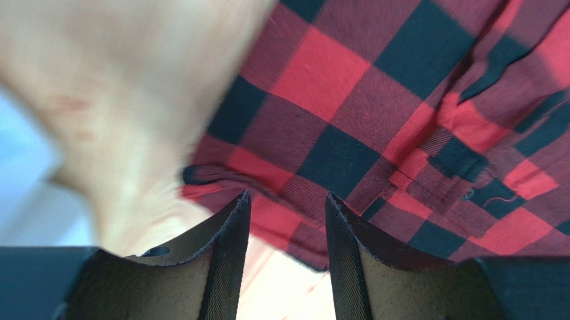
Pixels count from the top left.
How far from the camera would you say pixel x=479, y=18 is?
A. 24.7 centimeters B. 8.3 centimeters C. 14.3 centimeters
C.

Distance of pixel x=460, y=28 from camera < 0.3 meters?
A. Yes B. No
A.

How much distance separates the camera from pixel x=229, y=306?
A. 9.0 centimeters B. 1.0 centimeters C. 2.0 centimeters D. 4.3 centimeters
A.

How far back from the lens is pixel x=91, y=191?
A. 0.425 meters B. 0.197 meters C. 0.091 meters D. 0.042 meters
B.

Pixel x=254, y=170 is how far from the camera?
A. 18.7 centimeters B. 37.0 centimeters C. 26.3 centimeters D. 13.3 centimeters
A.

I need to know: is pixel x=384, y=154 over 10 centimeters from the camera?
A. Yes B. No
A.

